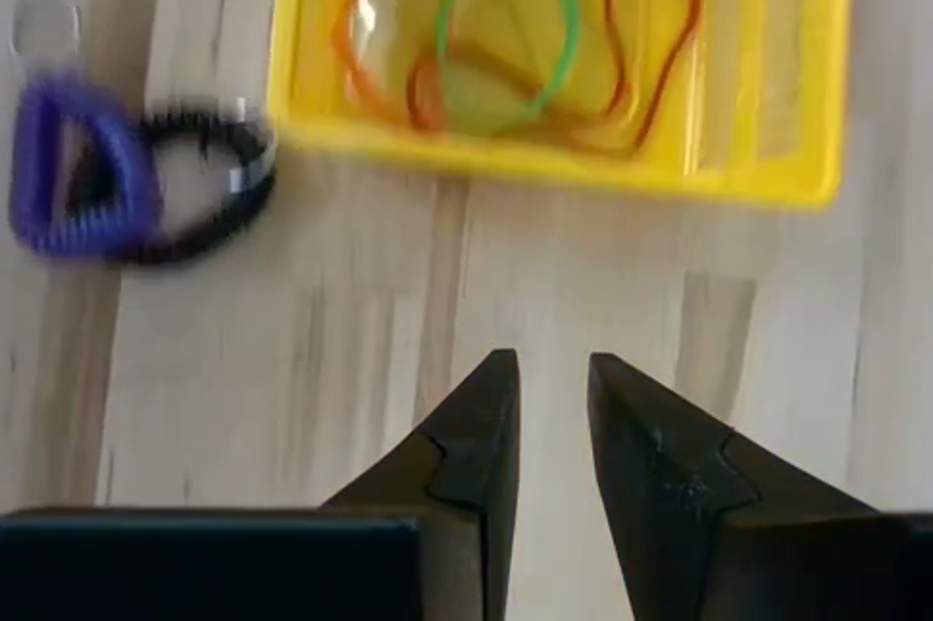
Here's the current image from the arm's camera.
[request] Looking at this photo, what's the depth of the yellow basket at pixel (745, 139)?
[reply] approx. 0.202 meters
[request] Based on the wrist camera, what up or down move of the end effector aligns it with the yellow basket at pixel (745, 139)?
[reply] up 0.030 meters
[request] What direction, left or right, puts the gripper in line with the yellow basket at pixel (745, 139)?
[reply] right
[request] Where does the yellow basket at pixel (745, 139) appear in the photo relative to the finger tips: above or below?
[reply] above
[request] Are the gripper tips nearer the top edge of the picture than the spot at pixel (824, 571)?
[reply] yes
